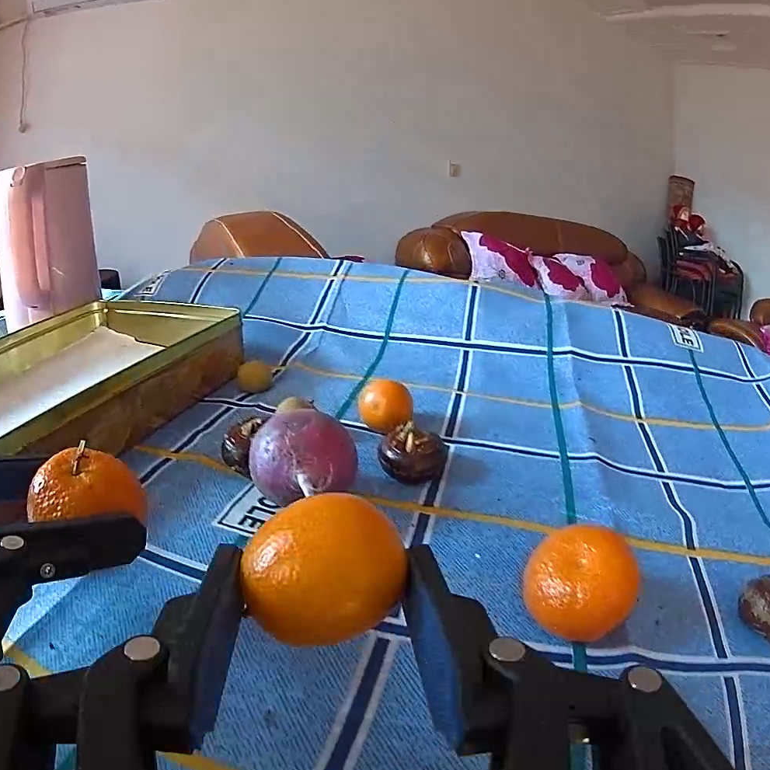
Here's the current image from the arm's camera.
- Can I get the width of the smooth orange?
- 38mm
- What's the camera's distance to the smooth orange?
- 98mm
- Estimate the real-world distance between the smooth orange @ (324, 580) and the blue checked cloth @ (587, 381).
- 361mm
